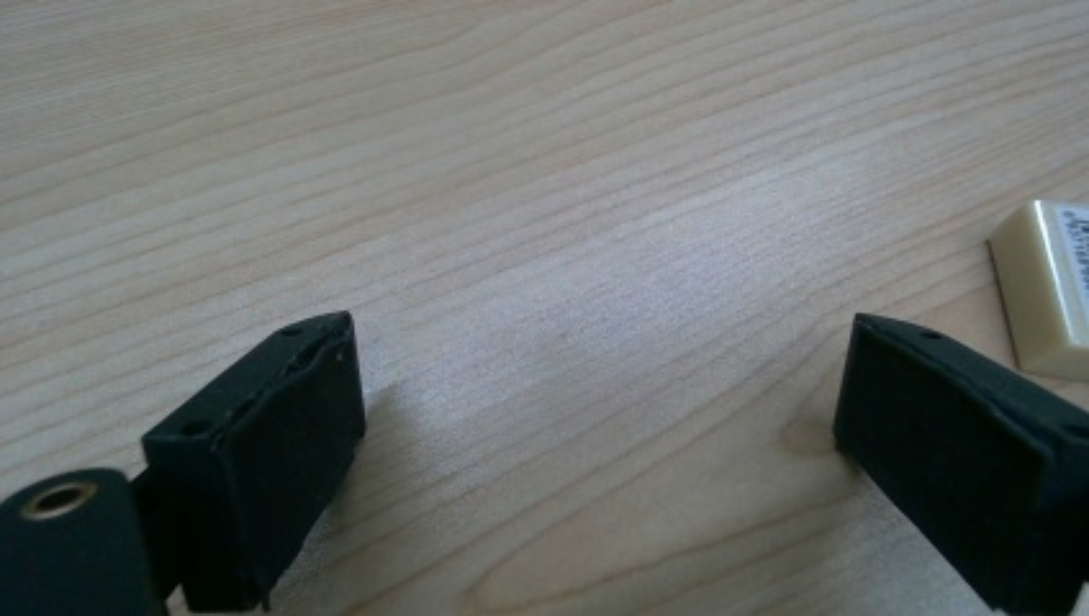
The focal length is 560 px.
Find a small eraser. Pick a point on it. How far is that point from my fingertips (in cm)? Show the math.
Where the fingertips would meet: pixel (592, 345), depth ≈ 11.4 cm
Small eraser: pixel (1041, 237), depth ≈ 10.6 cm
Ahead = object depth − fingertip depth = 10.6 − 11.4 = -0.8 cm
Right of the fingertips ≈ 8.5 cm
Down from the fingertips ≈ -2.1 cm
Straight-line distance = √(ahead² + right² + down²) = √((-0.8)² + 8.5² + (-2.1)²) = 8.8 cm
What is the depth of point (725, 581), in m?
0.090
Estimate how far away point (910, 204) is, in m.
0.124
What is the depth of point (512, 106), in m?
0.138
